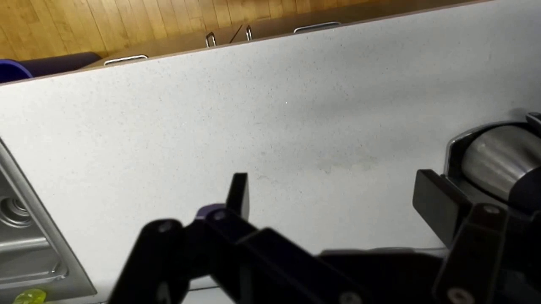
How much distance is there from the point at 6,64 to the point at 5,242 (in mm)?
551

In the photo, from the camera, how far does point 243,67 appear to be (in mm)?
590

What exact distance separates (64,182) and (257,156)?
1.448 feet

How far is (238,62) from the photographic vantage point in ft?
1.92

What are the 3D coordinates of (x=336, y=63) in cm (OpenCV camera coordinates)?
(12.0, -16.2, 58.7)

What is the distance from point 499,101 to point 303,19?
0.79m

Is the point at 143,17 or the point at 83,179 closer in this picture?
the point at 83,179

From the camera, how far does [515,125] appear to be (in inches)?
24.87

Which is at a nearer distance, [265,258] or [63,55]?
[265,258]

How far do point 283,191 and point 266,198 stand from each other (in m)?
0.04

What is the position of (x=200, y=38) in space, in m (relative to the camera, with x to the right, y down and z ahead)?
(-0.292, -0.444, 1.244)

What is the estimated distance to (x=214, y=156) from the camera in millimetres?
675

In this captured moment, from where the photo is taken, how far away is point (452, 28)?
0.56 m

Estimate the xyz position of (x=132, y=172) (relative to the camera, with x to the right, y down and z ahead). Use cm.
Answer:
(-31.6, 5.4, 69.1)

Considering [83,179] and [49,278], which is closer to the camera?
[83,179]

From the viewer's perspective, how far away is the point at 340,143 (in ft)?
2.18

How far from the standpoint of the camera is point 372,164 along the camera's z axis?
690 mm

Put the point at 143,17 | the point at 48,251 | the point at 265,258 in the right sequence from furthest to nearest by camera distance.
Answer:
the point at 143,17
the point at 48,251
the point at 265,258

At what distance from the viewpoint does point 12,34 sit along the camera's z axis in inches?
54.93

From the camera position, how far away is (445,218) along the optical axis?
0.13 m

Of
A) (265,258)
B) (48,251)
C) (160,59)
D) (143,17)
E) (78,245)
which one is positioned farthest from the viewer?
(143,17)

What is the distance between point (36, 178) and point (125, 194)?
0.642 ft

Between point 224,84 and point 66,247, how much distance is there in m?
0.60
